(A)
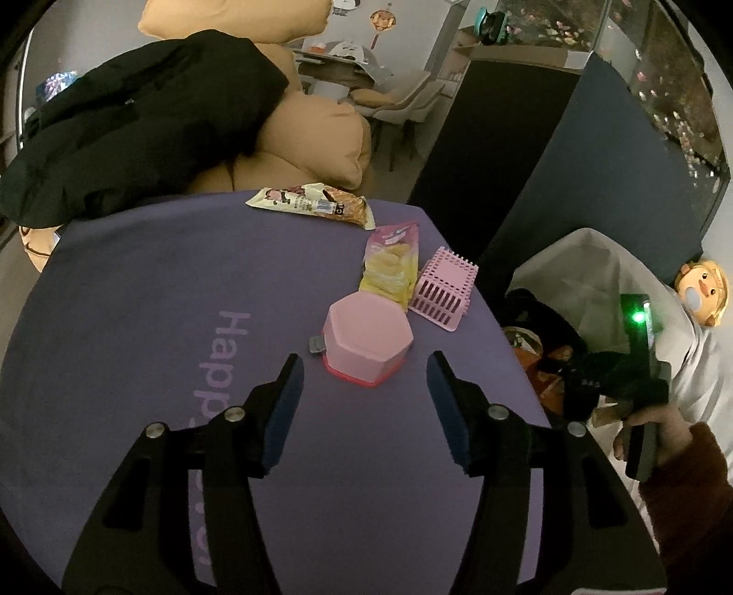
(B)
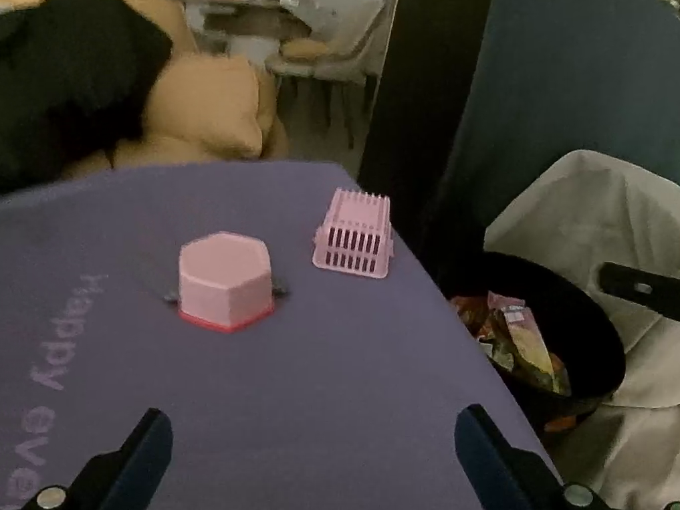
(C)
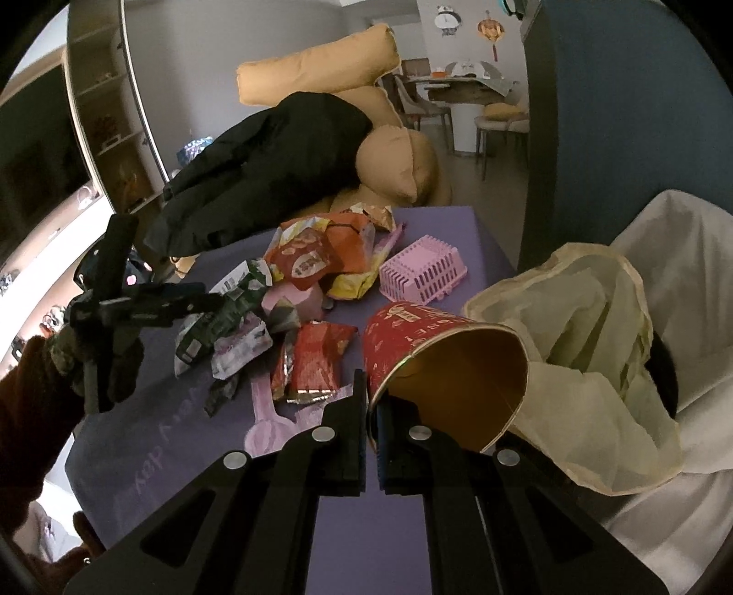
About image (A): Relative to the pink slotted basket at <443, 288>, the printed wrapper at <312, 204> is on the left in the image.
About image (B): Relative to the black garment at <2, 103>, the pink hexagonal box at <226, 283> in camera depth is closer.
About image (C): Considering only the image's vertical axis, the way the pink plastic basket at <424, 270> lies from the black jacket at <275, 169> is down.
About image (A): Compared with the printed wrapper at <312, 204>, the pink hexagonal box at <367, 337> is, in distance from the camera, closer.
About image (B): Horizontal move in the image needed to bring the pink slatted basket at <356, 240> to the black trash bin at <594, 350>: right.
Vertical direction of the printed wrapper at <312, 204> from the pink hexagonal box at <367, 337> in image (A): up
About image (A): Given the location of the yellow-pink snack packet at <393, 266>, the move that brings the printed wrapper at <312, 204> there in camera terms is 8.9 centimetres right, 7.8 centimetres down and 4.4 centimetres back.
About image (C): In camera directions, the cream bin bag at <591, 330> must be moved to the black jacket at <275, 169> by 45.0 centimetres left, 33.5 centimetres up and 32.3 centimetres forward.
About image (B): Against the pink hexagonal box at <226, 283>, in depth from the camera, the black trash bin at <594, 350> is farther.
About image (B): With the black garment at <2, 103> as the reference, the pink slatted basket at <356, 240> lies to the right in the picture.
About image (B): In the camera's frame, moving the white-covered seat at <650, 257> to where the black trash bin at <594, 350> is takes 3.6 centimetres left, 9.6 centimetres down and 5.9 centimetres forward.
